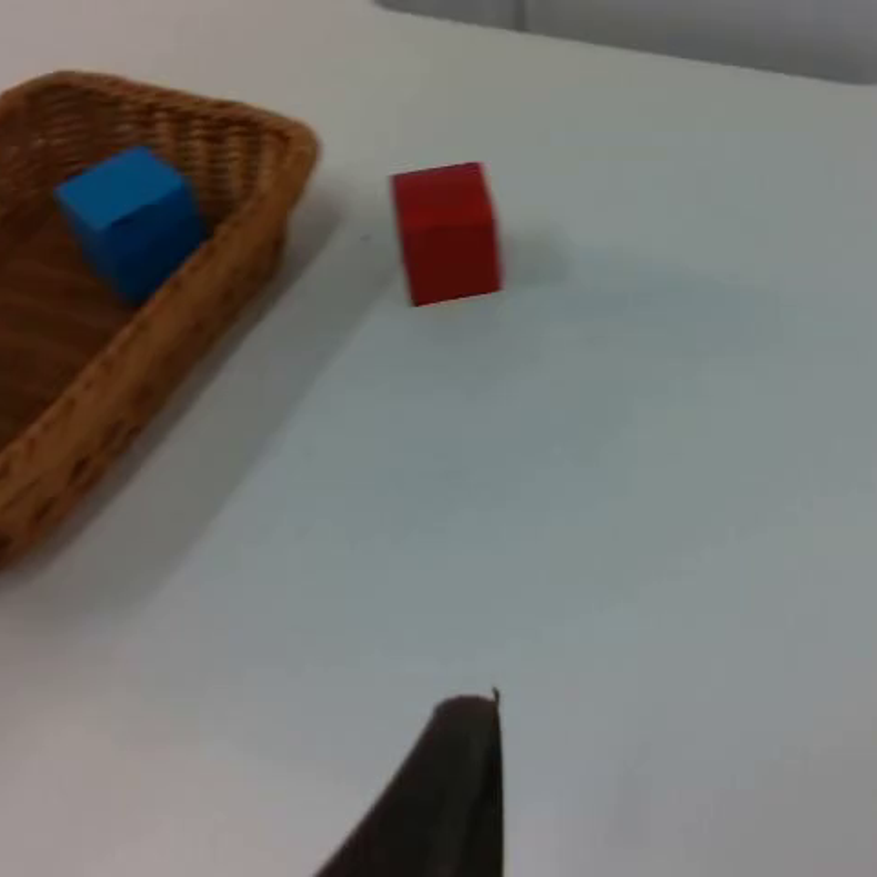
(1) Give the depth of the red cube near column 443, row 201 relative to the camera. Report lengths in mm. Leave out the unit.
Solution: 564
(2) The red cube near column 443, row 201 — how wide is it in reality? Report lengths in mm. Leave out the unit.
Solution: 48
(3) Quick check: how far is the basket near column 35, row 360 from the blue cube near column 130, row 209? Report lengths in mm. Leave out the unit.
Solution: 89
